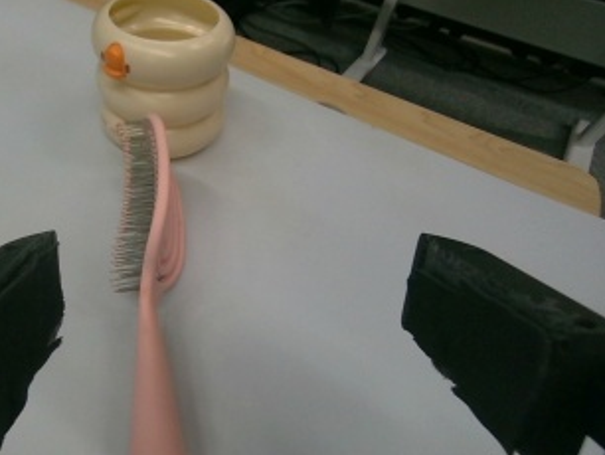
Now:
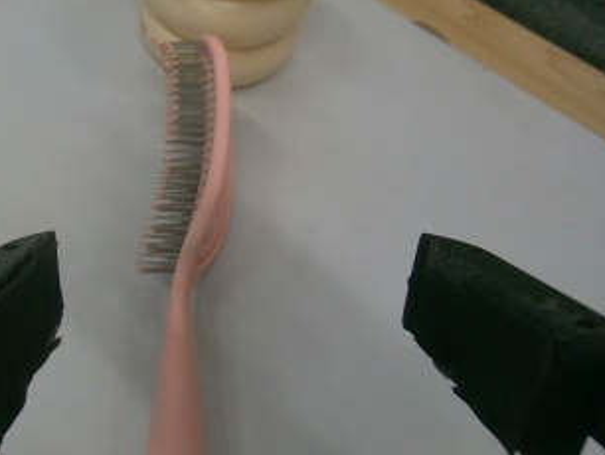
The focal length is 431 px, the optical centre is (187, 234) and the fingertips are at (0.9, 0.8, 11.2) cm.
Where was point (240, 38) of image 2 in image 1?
[177, 118]
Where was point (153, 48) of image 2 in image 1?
[112, 135]
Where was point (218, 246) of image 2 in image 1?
[177, 270]
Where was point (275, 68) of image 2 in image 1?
[209, 141]
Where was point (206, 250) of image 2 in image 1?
[167, 270]
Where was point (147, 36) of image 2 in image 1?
[107, 127]
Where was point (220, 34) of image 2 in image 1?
[159, 113]
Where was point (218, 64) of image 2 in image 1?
[157, 130]
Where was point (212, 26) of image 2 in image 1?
[154, 109]
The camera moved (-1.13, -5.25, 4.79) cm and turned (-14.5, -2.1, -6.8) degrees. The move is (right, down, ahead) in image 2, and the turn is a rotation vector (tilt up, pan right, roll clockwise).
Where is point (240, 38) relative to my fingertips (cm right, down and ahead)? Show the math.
Same point in image 1: (177, 118)
Lens distortion: small
With the camera's turn undone = (177, 118) rotated by (14.5, 2.1, 6.8) degrees = (215, -10)
Shift in y = -10 - 38 = -48 px
Pixels from centre = -10 - 234 = -244 px
Depth = (focal length · move down - pixels from centre · move ahead) / shift = (431 · (-5.25) - (-244) · 4.79) / (-48) = (-2262.75 - (-1168.76)) / (-48) = -1093.99 / (-48) = 22.8 cm
Right of the camera = (x - centre x) · depth / focal length = (240 - 187) · 22.8 / 431 = 2.8 cm
Down from the camera = (y - centre y) · depth / focal length = (38 - 234) · 22.8 / 431 = -10.4 cm
From the fingertips = (right, down, depth) - fingertips = (2.8, -10.4, 22.8) - (0.9, 0.8, 11.2) = (1.9, -11.2, 11.6) cm
Between the fingers? no
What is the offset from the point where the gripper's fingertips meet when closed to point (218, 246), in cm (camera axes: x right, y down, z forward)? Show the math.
Same point in image 1: (177, 270)
Lens distortion: small
With the camera's turn undone = (177, 270) rotated by (14.5, 2.1, 6.8) degrees = (195, 160)
Shift in y = 160 - 246 = -86 px
Pixels from centre = 160 - 234 = -74 px
Depth = (focal length · move down - pixels from centre · move ahead) / shift = (431 · (-5.25) - (-74) · 4.79) / (-86) = (-2262.75 - (-354.46)) / (-86) = -1908.29 / (-86) = 22.2 cm
Right of the camera = (x - centre x) · depth / focal length = (218 - 187) · 22.2 / 431 = 1.6 cm
Down from the camera = (y - centre y) · depth / focal length = (246 - 234) · 22.2 / 431 = 0.6 cm
From the fingertips = (right, down, depth) - fingertips = (1.6, 0.6, 22.2) - (0.9, 0.8, 11.2) = (0.7, -0.2, 11.0) cm
Between the fingers? no
